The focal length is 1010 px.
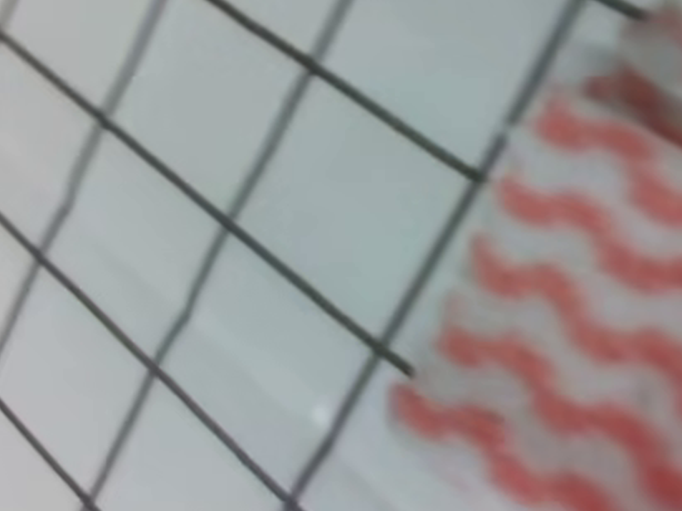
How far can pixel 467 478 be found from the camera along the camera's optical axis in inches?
7.86

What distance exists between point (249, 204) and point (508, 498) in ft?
0.288

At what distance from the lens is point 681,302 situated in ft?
0.591

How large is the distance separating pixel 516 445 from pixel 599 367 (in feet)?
0.074

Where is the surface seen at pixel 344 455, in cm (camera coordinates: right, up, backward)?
(0.1, -4.3, -21.6)

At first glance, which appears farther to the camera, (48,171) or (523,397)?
(48,171)

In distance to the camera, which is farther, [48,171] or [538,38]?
[48,171]

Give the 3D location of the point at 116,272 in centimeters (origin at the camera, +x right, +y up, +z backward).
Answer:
(-5.5, -0.4, -25.0)

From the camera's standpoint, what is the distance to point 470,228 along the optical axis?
203mm

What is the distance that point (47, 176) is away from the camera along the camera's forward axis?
0.262 m

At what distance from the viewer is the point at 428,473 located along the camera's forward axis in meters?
0.207

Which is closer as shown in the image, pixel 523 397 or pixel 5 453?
pixel 523 397

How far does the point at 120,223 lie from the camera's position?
250 mm

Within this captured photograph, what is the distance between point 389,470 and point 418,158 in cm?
6.6

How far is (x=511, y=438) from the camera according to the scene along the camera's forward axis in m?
0.195

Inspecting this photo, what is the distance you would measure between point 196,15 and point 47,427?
10.9 centimetres

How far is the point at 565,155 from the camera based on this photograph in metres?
0.193

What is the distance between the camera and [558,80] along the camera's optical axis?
19.5 cm

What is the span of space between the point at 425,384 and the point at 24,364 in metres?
0.114

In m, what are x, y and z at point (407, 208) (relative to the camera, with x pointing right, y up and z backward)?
(0.014, 0.010, -0.211)

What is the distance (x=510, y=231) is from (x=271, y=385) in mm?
66
